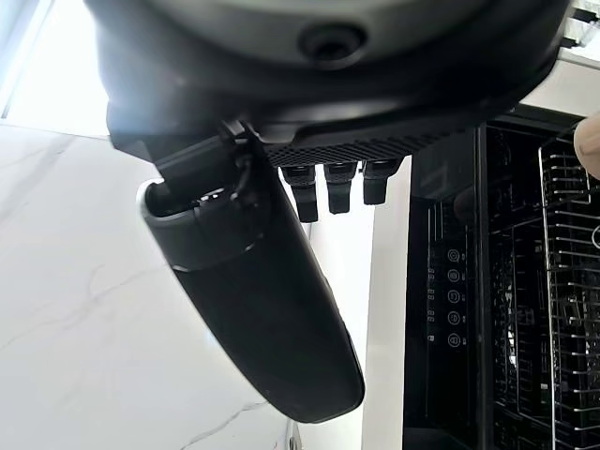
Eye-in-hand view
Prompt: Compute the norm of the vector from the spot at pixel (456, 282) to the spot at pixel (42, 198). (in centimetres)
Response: 95.6 centimetres

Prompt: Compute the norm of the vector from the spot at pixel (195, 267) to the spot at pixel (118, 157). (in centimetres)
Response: 91.3 centimetres

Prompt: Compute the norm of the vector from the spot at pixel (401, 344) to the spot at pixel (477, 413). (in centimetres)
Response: 13.3 centimetres

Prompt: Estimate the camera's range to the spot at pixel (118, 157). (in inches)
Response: I'd say 31.3 inches.

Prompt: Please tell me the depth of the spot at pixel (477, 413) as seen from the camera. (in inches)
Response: It's about 11.9 inches away.

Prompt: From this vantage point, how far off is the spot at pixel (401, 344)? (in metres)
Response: Somewhere near 0.270 metres.

